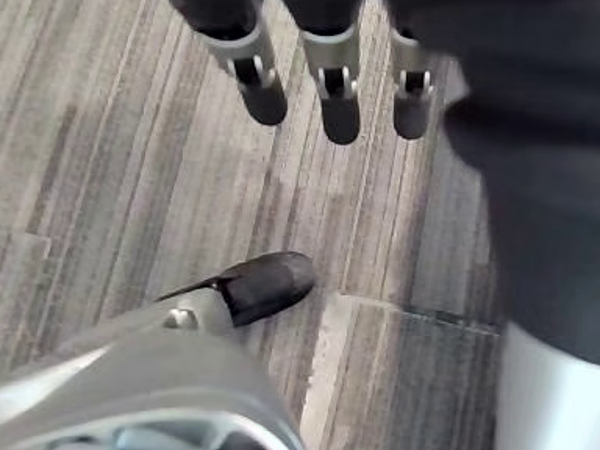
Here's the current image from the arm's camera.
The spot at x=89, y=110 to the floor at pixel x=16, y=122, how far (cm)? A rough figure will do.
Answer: ~7 cm
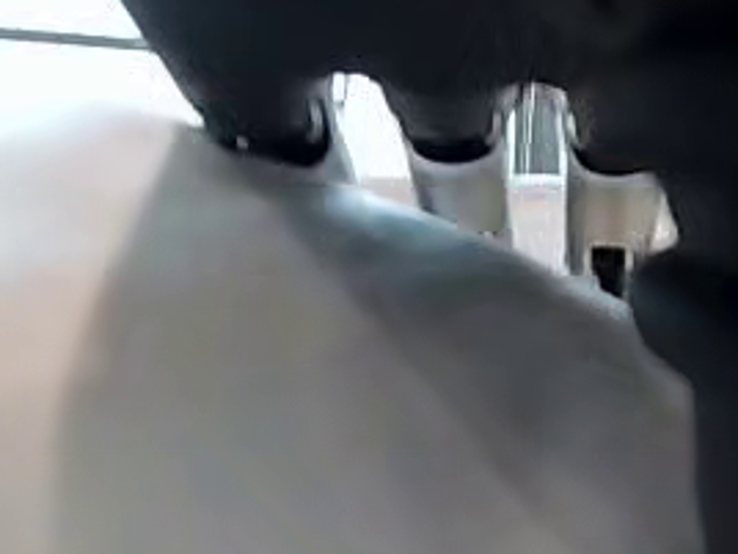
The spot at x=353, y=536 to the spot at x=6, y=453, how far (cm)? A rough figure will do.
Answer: ~4 cm
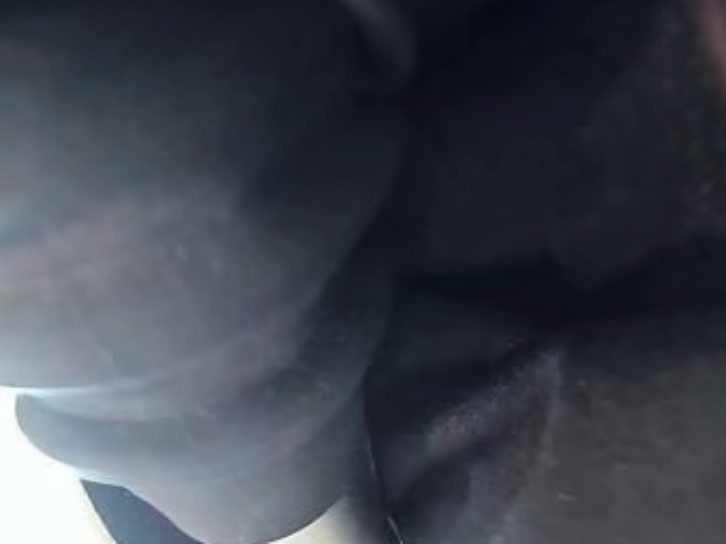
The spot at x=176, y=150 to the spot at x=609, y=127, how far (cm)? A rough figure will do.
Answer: ~4 cm
